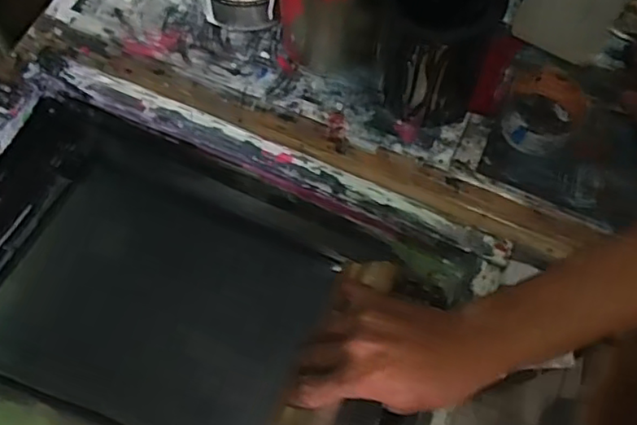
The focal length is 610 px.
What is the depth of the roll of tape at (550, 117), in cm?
63.4
